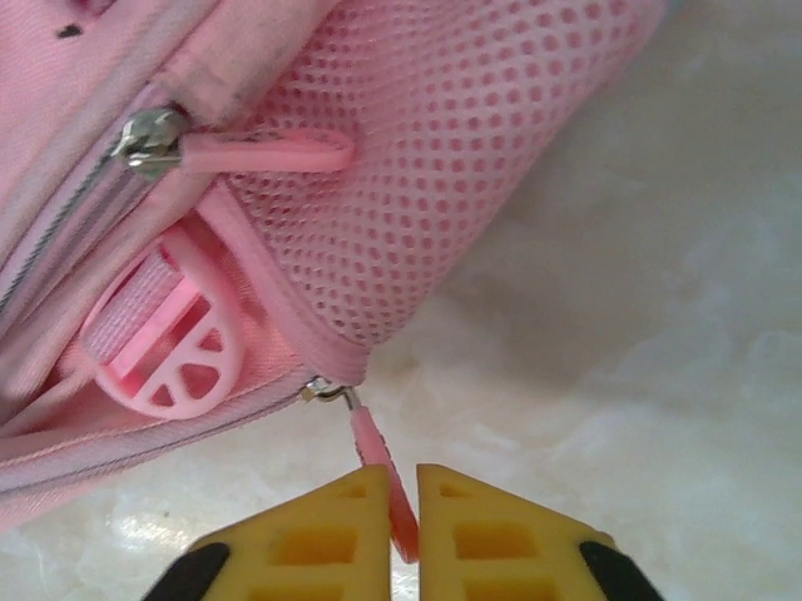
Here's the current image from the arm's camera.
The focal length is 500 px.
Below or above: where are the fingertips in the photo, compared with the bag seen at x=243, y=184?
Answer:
Below
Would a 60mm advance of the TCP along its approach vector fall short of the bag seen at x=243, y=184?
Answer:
No
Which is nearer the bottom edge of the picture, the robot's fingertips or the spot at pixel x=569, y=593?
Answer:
The spot at pixel x=569, y=593
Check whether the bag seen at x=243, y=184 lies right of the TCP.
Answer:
No
